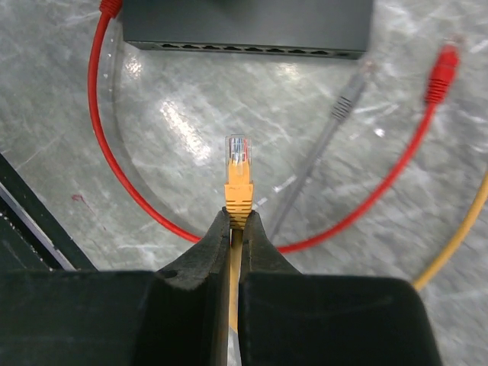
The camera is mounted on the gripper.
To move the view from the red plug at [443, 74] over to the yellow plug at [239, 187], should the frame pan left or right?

Left.

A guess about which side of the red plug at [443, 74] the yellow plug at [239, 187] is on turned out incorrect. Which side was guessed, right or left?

Right.

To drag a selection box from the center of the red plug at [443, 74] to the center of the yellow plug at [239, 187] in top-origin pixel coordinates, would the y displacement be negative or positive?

Positive.

